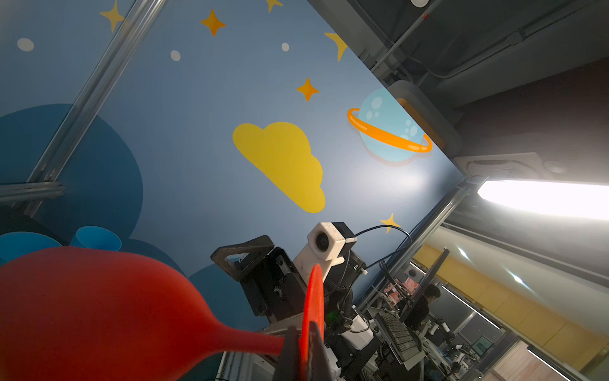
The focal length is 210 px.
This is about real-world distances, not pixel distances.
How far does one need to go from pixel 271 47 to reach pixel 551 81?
2.68 meters

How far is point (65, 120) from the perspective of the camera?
56.7 cm

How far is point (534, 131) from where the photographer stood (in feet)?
6.22

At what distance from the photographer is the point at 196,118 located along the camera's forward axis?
623mm

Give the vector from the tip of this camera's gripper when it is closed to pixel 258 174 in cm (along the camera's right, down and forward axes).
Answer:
(-13.0, -15.8, 57.9)

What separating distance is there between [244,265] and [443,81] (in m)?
2.96

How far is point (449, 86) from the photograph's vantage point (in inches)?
89.92

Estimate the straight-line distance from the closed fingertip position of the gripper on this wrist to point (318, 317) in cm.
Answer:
2.8

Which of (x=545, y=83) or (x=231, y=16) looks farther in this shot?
(x=545, y=83)

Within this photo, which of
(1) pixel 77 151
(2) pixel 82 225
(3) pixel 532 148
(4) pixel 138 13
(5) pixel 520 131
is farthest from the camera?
(5) pixel 520 131

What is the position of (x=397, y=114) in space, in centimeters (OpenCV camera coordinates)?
(31.0, -28.8, 67.7)

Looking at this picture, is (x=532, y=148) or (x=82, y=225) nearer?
(x=82, y=225)

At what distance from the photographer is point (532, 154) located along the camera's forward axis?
1.79 m

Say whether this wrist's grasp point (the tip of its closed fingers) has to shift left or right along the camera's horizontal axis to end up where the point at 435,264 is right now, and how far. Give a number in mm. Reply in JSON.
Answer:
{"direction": "right", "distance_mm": 397}

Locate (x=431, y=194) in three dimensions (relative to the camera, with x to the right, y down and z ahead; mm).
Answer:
(457, -57, 744)

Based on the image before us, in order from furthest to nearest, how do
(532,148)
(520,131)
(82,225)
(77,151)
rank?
(520,131) > (532,148) > (82,225) > (77,151)

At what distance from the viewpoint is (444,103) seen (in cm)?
249.0

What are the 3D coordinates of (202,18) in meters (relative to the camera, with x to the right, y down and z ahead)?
(-0.261, -0.482, 0.573)

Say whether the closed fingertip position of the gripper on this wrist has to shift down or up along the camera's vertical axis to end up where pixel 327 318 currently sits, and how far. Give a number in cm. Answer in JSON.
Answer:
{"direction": "down", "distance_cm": 10.3}

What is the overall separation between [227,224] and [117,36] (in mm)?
527

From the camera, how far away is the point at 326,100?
25.45 inches

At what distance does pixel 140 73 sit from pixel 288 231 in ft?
1.95

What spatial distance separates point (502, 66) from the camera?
176.2 cm

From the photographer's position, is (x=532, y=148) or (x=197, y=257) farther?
(x=532, y=148)

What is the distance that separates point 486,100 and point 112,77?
3.20m

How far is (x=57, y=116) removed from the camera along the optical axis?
1.795 feet

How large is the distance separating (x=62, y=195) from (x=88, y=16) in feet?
1.49
